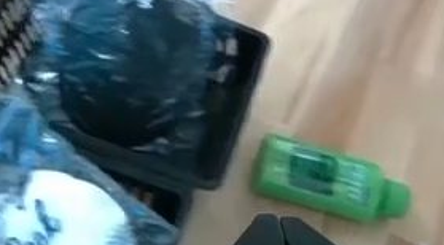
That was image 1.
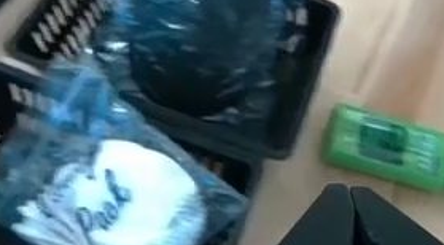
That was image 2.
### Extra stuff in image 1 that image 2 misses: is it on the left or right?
right

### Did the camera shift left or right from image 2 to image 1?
right

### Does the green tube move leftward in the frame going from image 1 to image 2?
no

